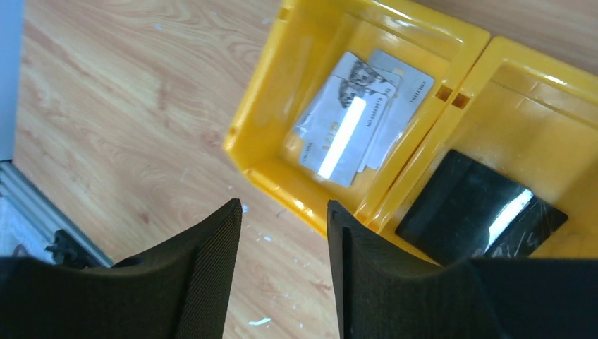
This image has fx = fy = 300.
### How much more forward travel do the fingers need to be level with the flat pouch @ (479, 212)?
4.1cm.

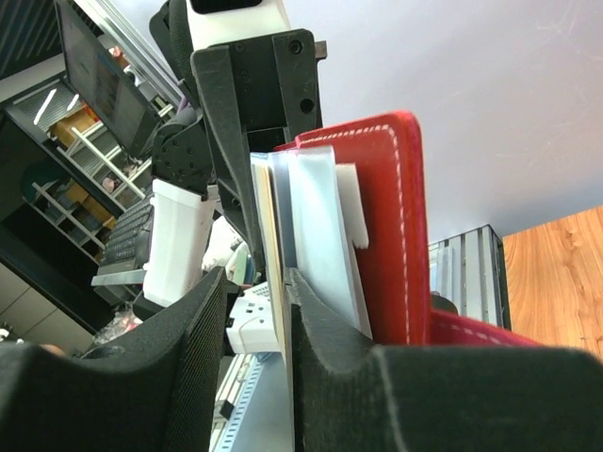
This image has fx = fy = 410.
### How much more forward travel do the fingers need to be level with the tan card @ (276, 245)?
1.1cm.

